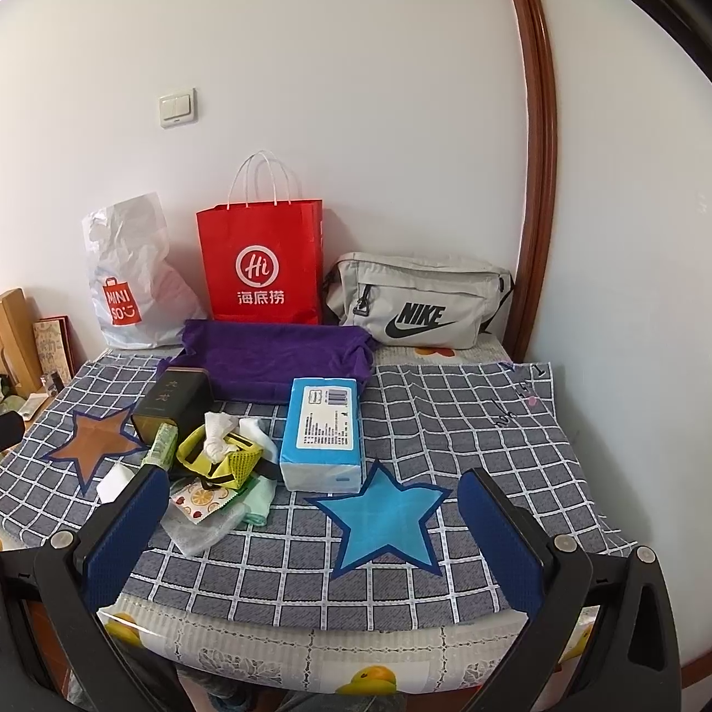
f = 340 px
(1) What does the blue tissue pack measure across in metres? Digits only.
Solution: 0.089
(2) Is it the blue paper star located at (382, 519) or the purple towel that's farther from the camera?
Solution: purple towel
(3) Tell me how far into the scene the blue tissue pack sits, measured from the camera. I need it in metres. Digits only.
Solution: 0.363
